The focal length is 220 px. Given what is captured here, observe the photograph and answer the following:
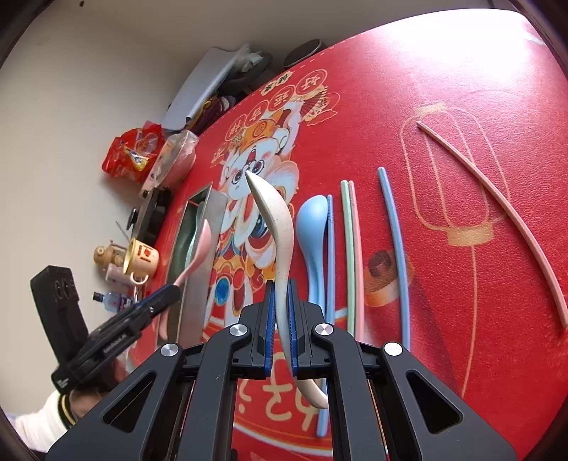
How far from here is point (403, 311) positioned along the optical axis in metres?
0.13

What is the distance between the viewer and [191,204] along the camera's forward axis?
0.39 meters

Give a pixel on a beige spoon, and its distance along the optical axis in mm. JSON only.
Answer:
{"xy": [277, 227], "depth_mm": 115}

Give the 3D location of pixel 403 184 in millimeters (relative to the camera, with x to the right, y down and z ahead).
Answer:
(106, -44, 163)

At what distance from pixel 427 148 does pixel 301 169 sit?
14.9 centimetres

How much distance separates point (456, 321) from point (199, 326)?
30.0cm

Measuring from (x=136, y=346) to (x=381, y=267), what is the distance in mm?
666

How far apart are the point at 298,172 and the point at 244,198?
9.8 cm

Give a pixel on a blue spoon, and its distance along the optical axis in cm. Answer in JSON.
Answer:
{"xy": [312, 227], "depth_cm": 19.4}

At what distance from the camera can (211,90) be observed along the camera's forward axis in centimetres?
76.4

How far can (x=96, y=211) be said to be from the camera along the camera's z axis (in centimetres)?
63.8

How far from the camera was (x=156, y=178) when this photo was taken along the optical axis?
0.59 metres

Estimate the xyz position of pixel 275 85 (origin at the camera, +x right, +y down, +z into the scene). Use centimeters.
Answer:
(-1.1, -35.2, 42.8)

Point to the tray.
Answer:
[209, 241]

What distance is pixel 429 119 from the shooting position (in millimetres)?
158

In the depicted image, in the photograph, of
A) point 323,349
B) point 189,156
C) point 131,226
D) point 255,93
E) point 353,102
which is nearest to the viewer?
point 323,349

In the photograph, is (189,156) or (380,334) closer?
(380,334)

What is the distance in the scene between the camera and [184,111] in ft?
2.71

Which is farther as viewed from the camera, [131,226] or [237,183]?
[131,226]

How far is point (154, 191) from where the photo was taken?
24.88 inches

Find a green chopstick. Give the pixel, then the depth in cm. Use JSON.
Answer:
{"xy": [348, 255], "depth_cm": 17.3}
